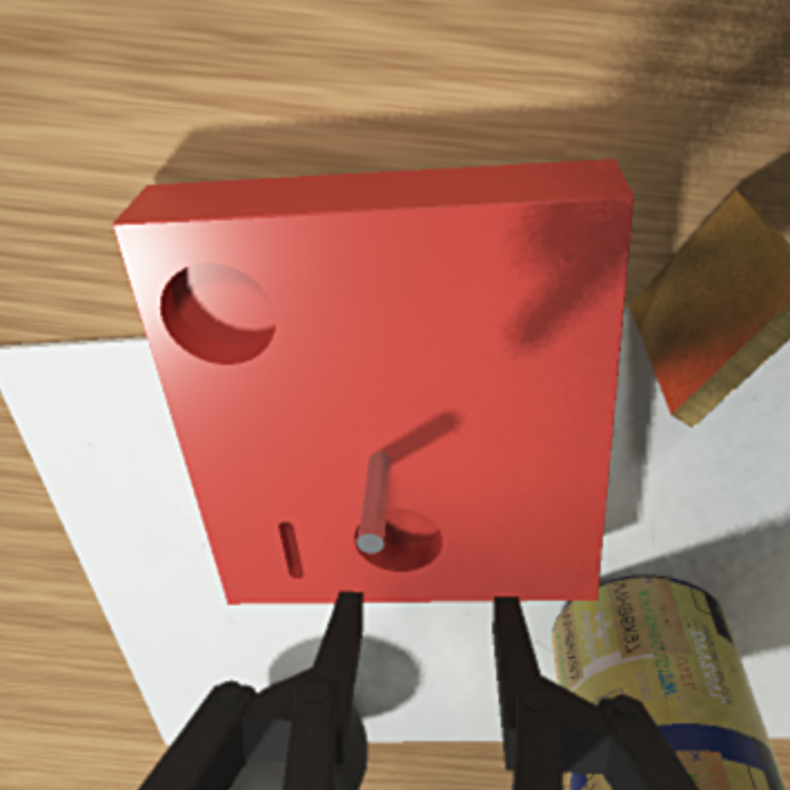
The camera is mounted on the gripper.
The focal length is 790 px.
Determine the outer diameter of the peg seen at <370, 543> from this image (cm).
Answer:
0.7
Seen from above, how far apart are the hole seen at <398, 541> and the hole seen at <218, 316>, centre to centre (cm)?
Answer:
9.3
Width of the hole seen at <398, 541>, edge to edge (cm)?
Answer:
2.8
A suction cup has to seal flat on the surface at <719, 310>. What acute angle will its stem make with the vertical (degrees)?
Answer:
90
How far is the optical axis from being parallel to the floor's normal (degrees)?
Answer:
35
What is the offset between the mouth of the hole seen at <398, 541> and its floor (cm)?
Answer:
1.2
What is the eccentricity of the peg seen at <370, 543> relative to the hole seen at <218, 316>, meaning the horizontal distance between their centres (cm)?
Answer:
6.3
